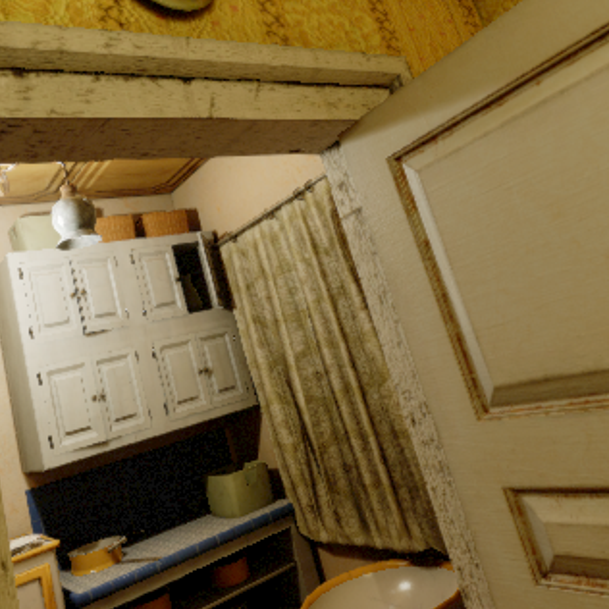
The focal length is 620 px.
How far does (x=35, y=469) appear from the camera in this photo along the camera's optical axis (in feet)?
10.4

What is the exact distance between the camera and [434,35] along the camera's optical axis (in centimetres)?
209

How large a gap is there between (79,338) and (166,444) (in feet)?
3.32

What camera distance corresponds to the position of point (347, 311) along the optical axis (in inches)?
119

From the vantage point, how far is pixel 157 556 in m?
3.20

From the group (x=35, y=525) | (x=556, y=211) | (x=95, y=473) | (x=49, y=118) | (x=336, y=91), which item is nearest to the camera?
(x=49, y=118)

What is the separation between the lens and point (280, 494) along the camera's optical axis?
3887 millimetres

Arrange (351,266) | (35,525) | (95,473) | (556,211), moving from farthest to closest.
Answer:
(95,473), (35,525), (351,266), (556,211)

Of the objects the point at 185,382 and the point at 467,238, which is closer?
the point at 467,238

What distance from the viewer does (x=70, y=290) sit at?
3.28 metres

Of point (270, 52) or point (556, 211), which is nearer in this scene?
point (556, 211)

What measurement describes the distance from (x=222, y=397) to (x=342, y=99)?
238 cm

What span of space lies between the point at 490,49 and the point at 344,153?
0.52 metres

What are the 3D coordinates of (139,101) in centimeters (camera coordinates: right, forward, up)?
(-37, 128, 45)

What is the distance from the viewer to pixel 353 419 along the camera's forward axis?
3.12 m

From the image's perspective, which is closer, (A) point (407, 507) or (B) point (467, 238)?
(B) point (467, 238)

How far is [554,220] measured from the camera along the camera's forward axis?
4.43 ft

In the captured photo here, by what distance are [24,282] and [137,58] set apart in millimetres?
2224

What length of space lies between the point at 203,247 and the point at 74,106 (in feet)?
8.00

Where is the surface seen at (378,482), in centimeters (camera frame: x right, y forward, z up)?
(32, 309, -80)

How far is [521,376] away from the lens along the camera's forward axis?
149 centimetres

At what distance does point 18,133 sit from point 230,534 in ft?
8.71

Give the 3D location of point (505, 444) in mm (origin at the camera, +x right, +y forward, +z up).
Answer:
(452, 1554, -308)
